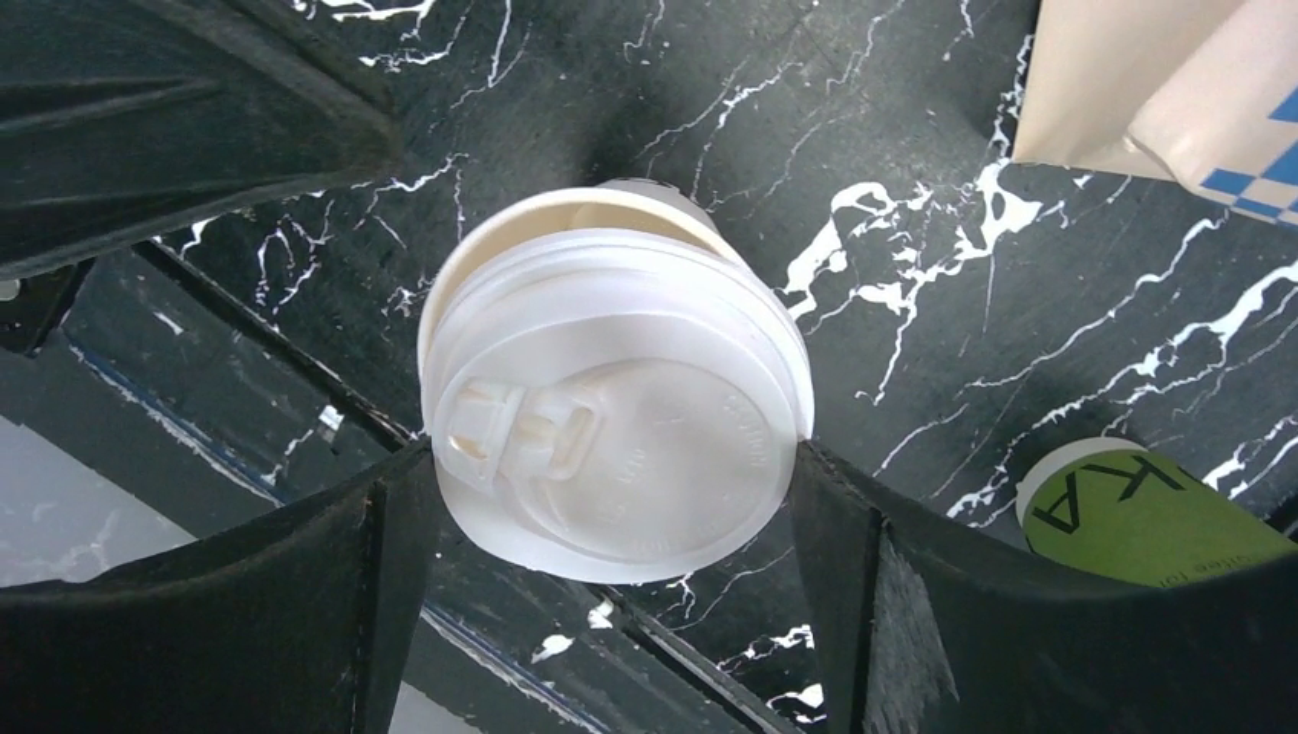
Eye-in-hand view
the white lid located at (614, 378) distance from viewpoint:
13.1 cm
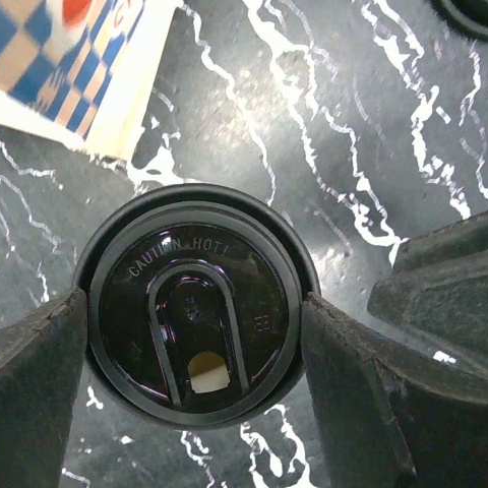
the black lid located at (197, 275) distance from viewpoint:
14.2 cm
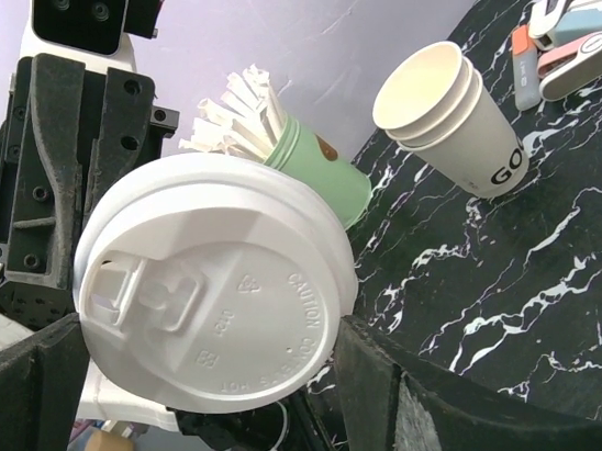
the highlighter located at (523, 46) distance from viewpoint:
51.1 cm
